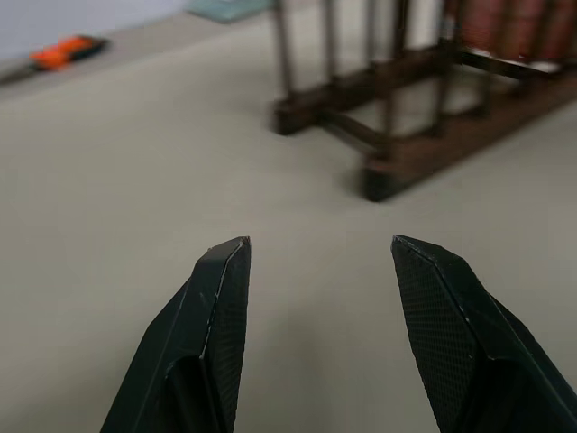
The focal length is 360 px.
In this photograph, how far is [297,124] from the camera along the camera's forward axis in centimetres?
25.0

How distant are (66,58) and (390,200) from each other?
1.483ft

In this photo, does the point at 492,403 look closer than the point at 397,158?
Yes

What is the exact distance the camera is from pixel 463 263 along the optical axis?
77 mm

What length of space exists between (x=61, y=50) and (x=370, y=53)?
392 mm

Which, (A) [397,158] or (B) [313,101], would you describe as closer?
(A) [397,158]

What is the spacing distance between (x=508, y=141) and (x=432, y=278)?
0.192 meters

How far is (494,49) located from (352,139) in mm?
93

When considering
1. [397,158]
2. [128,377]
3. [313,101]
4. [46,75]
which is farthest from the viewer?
[46,75]

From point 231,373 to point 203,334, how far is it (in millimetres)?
17

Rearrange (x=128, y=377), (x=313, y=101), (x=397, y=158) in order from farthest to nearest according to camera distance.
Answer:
1. (x=313, y=101)
2. (x=397, y=158)
3. (x=128, y=377)

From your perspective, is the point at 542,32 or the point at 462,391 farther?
the point at 542,32

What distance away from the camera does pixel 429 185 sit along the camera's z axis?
19.9 centimetres

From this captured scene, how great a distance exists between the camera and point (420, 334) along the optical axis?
0.278 feet

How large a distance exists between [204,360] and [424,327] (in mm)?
51

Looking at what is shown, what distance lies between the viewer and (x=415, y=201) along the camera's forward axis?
19.1 centimetres

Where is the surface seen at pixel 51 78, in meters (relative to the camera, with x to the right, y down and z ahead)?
(-0.276, -0.163, 0.412)

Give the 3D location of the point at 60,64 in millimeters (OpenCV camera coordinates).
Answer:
(-281, -189, 435)

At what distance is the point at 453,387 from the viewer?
0.223ft

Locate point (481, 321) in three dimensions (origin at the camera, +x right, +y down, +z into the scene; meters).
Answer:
(0.035, 0.019, 0.064)

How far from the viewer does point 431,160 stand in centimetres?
19.3

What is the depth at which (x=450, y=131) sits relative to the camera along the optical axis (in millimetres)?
202

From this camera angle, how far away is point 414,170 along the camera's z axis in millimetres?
189
